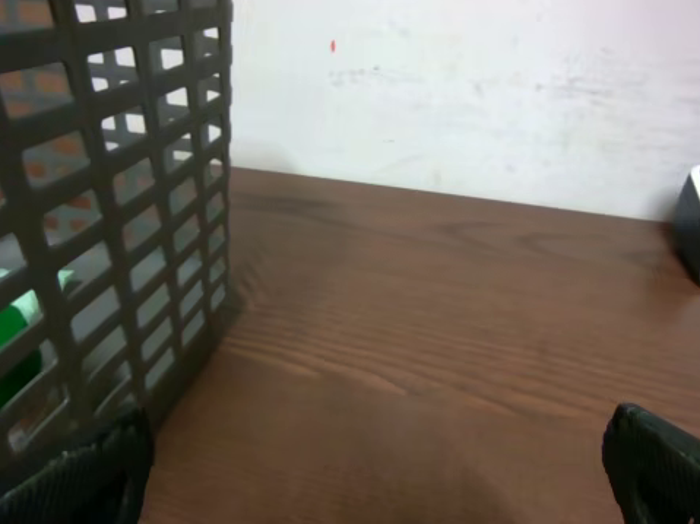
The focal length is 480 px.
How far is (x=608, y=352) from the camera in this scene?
361 millimetres

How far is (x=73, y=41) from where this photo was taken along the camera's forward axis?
15.7cm

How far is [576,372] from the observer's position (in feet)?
1.12

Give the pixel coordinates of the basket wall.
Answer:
[66,218]

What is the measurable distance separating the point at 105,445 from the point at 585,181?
1.959 ft

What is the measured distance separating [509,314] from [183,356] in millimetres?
260

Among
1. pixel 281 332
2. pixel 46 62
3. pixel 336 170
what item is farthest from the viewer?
pixel 336 170

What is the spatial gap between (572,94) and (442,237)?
223 mm

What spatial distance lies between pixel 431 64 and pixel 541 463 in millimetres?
444

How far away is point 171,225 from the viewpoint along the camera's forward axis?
0.25m

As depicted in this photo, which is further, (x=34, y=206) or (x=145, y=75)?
(x=145, y=75)

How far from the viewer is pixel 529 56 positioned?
1.697 feet

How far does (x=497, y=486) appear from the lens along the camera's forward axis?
26.6cm

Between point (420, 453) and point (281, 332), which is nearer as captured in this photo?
point (420, 453)

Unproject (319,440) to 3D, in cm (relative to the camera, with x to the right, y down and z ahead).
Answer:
(-1.9, 11.0, 29.3)

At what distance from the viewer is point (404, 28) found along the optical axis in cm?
53.6

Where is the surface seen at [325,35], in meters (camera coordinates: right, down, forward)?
(-0.029, -0.269, 0.563)

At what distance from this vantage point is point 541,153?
565 millimetres
